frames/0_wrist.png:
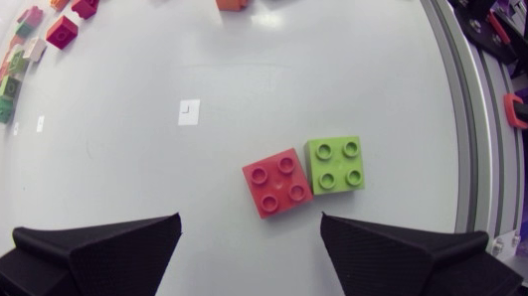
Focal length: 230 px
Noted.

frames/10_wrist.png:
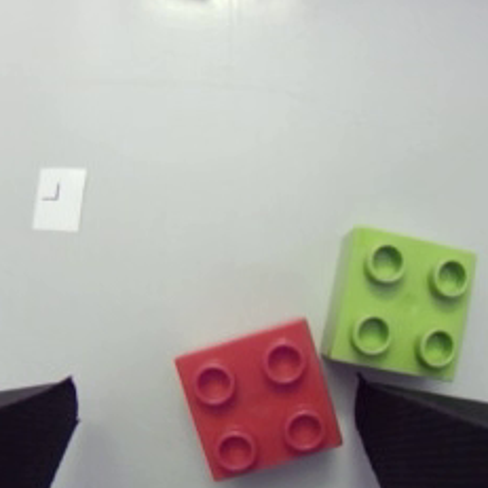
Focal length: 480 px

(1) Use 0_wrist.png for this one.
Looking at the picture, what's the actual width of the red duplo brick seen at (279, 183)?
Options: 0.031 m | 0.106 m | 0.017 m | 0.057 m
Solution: 0.031 m
